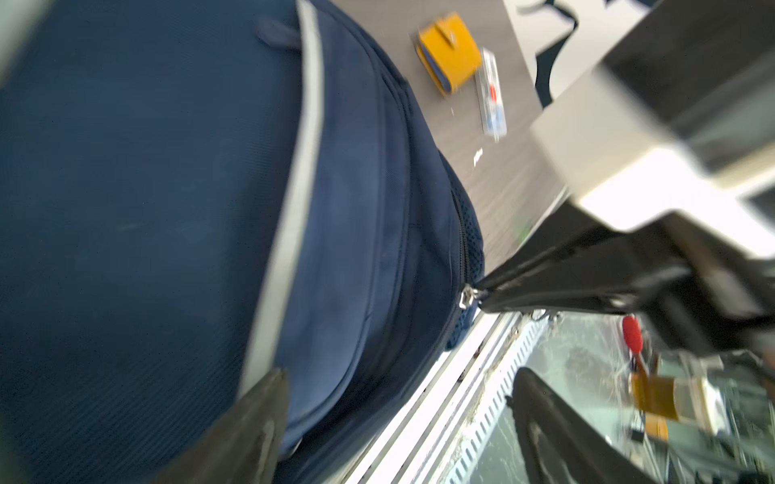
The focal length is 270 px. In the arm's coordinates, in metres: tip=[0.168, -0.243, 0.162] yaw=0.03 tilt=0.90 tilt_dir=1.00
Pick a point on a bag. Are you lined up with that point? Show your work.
Bag: pixel (187, 200)
Spot straight below the gripper: (332, 361)
Error right in the image ≈ -0.067 m
Error up in the image ≈ 0.068 m
Image right, in the arm's axes = (cos(yaw), sin(yaw)) = (cos(0.03), sin(0.03)) = (1.000, 0.030)
Image up, in the arm's axes = (-sin(yaw), cos(yaw)) = (-0.030, 1.000)
Move = error right × image right + error up × image up = -0.067 × (1.000, 0.030) + 0.068 × (-0.030, 1.000) = (-0.069, 0.066) m
New position = tip + move = (0.168, -0.243) + (-0.069, 0.066) = (0.099, -0.177) m
Distance to move = √((-0.069)² + 0.066²) = 0.095 m
Lined up (within 0.02 m)? 0.095 ≥ 0.02, so no
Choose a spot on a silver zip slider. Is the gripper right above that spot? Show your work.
Silver zip slider: pixel (469, 295)
Spot straight below the gripper: (332, 361)
Error right in the image ≈ 0.073 m
Error up in the image ≈ 0.031 m
Image right, in the arm's axes = (cos(yaw), sin(yaw)) = (cos(0.03), sin(0.03)) = (1.000, 0.030)
Image up, in the arm's axes = (-sin(yaw), cos(yaw)) = (-0.030, 1.000)
Move = error right × image right + error up × image up = 0.073 × (1.000, 0.030) + 0.031 × (-0.030, 1.000) = (0.072, 0.033) m
New position = tip + move = (0.168, -0.243) + (0.072, 0.033) = (0.240, -0.210) m
Distance to move = √(0.072² + 0.033²) = 0.079 m
Lined up (within 0.02 m)? 0.079 ≥ 0.02, so no
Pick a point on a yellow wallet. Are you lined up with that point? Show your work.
Yellow wallet: pixel (448, 51)
Spot straight below the gripper: (332, 361)
Error right in the image ≈ 0.178 m
Error up in the image ≈ 0.335 m
Image right, in the arm's axes = (cos(yaw), sin(yaw)) = (cos(0.03), sin(0.03)) = (1.000, 0.030)
Image up, in the arm's axes = (-sin(yaw), cos(yaw)) = (-0.030, 1.000)
Move = error right × image right + error up × image up = 0.178 × (1.000, 0.030) + 0.335 × (-0.030, 1.000) = (0.168, 0.340) m
New position = tip + move = (0.168, -0.243) + (0.168, 0.340) = (0.336, 0.097) m
Distance to move = √(0.168² + 0.340²) = 0.379 m
Lined up (within 0.02 m)? 0.379 ≥ 0.02, so no
